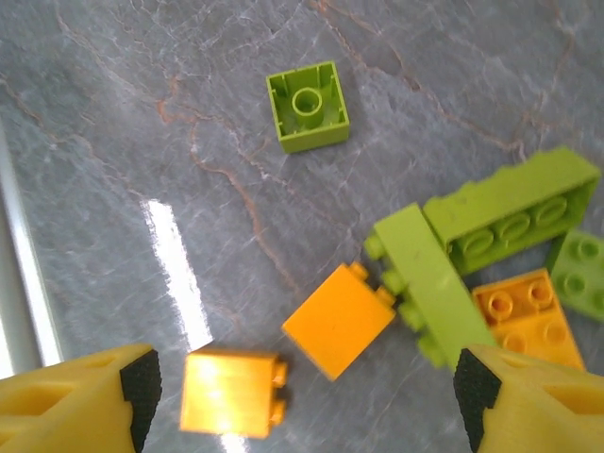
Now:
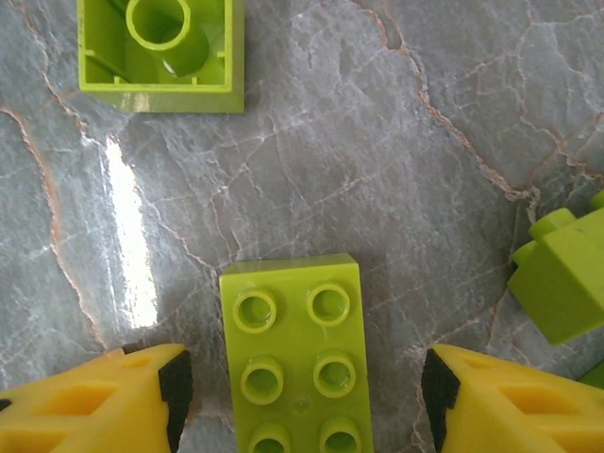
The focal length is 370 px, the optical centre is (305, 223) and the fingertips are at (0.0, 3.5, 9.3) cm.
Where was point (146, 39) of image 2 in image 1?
[302, 111]
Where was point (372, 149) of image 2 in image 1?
[420, 143]
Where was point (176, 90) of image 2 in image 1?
[323, 129]
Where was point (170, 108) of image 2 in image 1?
[315, 143]
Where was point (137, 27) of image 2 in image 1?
[297, 107]
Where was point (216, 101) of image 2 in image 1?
[340, 133]
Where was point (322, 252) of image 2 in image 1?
[408, 204]
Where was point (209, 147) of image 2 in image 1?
[331, 163]
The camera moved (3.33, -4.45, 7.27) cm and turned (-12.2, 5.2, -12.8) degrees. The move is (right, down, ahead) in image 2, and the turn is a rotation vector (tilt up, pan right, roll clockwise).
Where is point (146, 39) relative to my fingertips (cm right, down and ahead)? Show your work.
Match in image 1: (302, 111)
Lens distortion: small
Without the rotation = (302, 111) rotated by (12.2, -5.2, 12.8) degrees = (303, 16)
Parallax in x = 303 - 146 = 157 px
Pixels from centre = 303 - 305 = -2 px
Depth = (focal length * move right - pixels from centre * move ahead) / parallax = (370 * 3.33 - (-2) * 7.27) / 157 = (1232.1 - (-14.54)) / 157 = 1246.64 / 157 = 7.9 cm
Right of the camera = (x - centre x) * depth / focal length = (146 - 305) * 7.9 / 370 = -3.4 cm
Down from the camera = (y - centre y) * depth / focal length = (39 - 223) * 7.9 / 370 = -3.9 cm
Offset = (right, down, depth) - fingertips = (-3.4, -3.9, 7.9) - (0.0, 3.5, 9.3) = (-3.4, -7.4, -1.4) cm
Would closing now pinch that exact spot? no
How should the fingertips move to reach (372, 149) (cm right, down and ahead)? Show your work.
Match in image 1: (420, 143)
Lens distortion: small
Without the rotation = (420, 143) rotated by (12.2, -5.2, 12.8) degrees = (415, 85)
Parallax in y = 85 - 149 = -64 px
Pixels from centre = 85 - 223 = -138 px
Depth = (focal length * move down - pixels from centre * move ahead) / parallax = (370 * (-4.45) - (-138) * 7.27) / (-64) = (-1646.5 - (-1003.26)) / (-64) = -643.24 / (-64) = 10.1 cm
Right of the camera = (x - centre x) * depth / focal length = (372 - 305) * 10.1 / 370 = 1.8 cm
Down from the camera = (y - centre y) * depth / focal length = (149 - 223) * 10.1 / 370 = -2.0 cm
Offset = (right, down, depth) - fingertips = (1.8, -2.0, 10.1) - (0.0, 3.5, 9.3) = (1.8, -5.5, 0.8) cm
Would closing now pinch that exact spot? no
